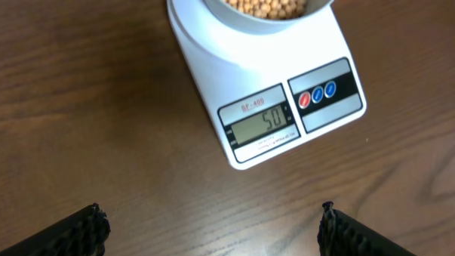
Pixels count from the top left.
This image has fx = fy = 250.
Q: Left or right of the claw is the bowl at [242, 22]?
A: Right.
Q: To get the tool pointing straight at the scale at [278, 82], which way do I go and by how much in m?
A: Right: 0.06 metres, up: 0.02 metres.
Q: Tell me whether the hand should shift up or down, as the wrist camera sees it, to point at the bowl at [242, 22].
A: Up.
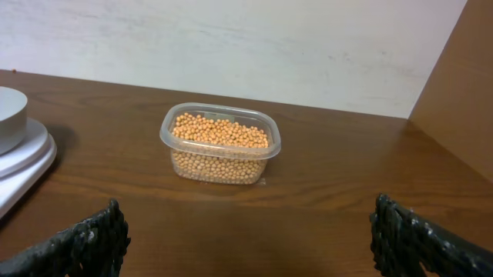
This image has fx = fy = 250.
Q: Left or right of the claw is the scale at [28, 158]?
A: Left.
